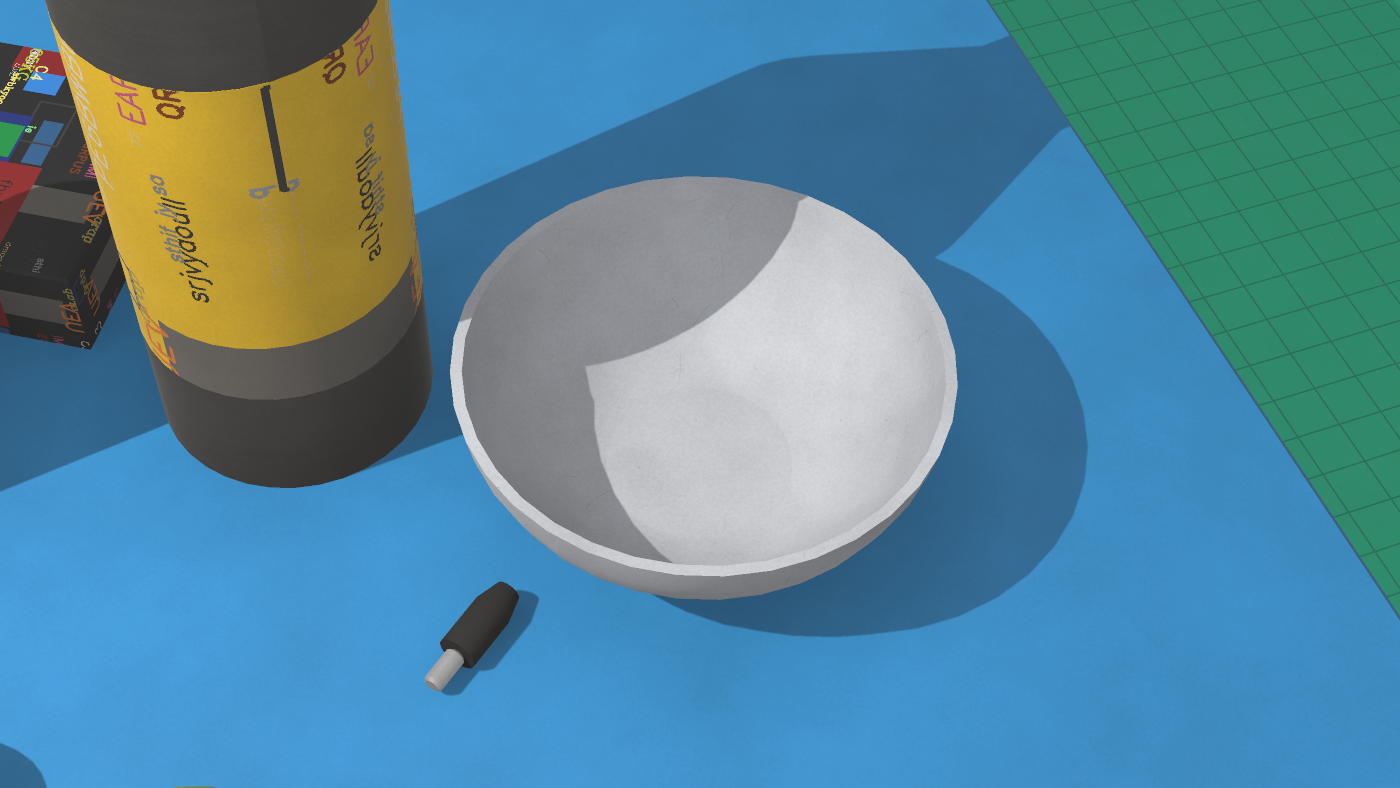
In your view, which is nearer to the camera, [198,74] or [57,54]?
[198,74]

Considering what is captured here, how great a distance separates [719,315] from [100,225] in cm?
17.6

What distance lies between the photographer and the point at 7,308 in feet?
1.94

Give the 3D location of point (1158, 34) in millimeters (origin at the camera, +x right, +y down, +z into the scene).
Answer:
(430, -337, 1967)

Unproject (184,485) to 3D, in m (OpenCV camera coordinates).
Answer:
(-0.141, 0.025, 0.572)

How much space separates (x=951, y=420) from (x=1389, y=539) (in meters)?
1.20

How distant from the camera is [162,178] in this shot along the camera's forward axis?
1.565 feet

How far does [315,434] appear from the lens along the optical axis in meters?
0.56

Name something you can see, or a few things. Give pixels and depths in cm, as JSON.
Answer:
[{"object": "plug", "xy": [473, 633], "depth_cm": 53.4}]

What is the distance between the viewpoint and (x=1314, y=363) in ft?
5.68

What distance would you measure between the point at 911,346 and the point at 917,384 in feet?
0.04

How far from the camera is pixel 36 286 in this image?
579 mm

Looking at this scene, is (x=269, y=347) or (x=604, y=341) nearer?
(x=269, y=347)

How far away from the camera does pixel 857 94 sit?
671 mm

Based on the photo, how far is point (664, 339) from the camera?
596 mm

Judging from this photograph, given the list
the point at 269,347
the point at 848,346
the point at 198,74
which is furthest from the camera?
the point at 848,346

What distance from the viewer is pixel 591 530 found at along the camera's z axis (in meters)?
0.56

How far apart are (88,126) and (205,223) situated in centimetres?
3.4
